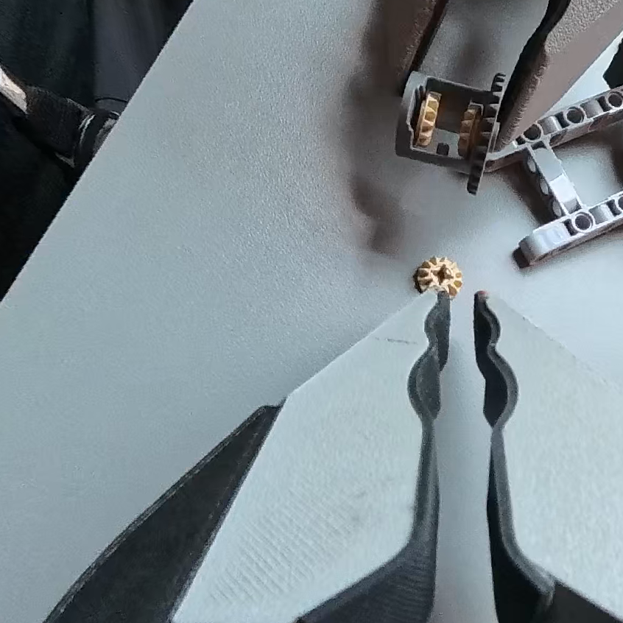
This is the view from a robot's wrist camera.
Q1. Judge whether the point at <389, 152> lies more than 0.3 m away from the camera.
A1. no

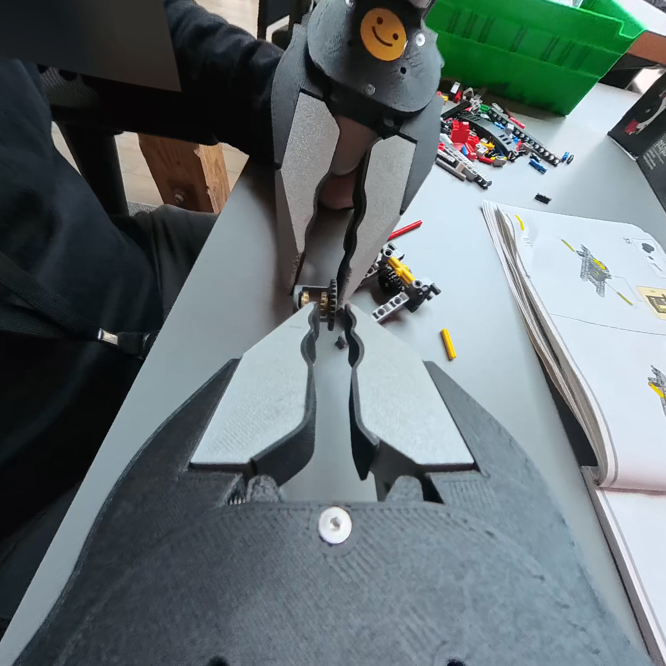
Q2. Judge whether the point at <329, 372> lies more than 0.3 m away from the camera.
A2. no

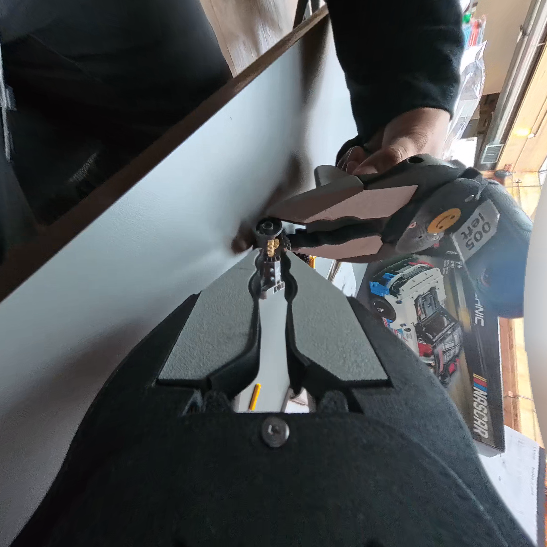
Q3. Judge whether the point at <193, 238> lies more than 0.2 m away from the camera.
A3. no

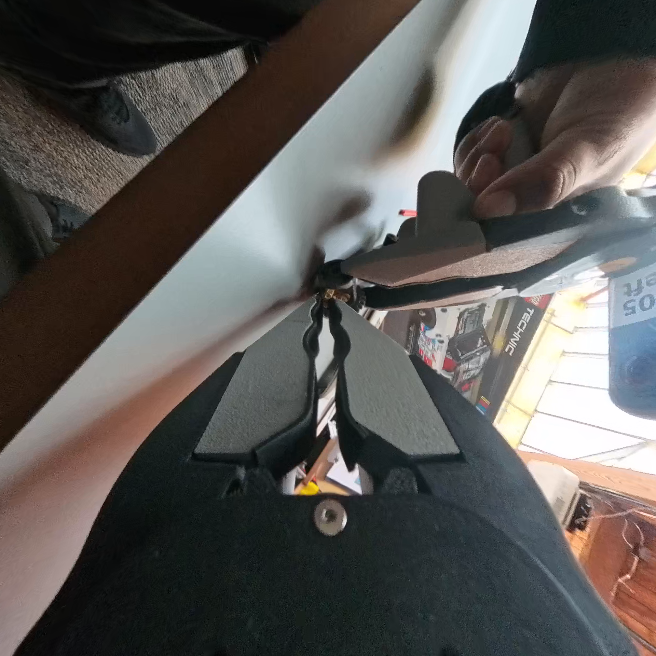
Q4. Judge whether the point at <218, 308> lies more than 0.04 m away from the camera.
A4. yes

